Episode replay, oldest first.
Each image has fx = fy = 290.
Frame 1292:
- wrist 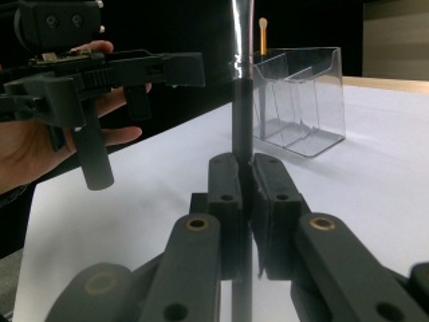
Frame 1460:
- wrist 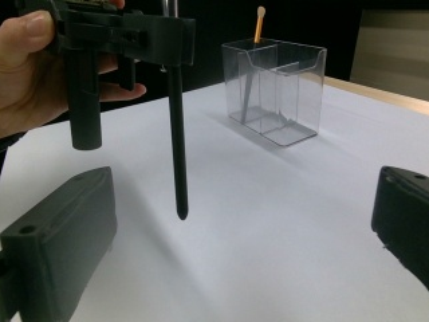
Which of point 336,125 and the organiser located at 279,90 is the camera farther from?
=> Point 336,125.
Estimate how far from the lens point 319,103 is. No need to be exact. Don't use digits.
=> Three hundred twenty-six millimetres.
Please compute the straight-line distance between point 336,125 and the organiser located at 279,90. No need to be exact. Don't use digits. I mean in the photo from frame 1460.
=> One hundred eleven millimetres.
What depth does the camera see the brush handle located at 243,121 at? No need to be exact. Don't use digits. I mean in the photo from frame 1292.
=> Eighty-seven millimetres.
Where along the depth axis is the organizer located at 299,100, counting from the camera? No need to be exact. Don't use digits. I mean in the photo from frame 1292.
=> Two hundred eighty-two millimetres.
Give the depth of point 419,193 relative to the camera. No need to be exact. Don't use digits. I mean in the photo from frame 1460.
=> Seventy-three millimetres.
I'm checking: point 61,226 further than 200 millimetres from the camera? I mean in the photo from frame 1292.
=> Yep.
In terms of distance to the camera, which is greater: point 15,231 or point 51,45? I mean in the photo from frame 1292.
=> Point 15,231.
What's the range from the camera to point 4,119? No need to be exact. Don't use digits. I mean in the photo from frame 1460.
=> Two hundred twenty-three millimetres.
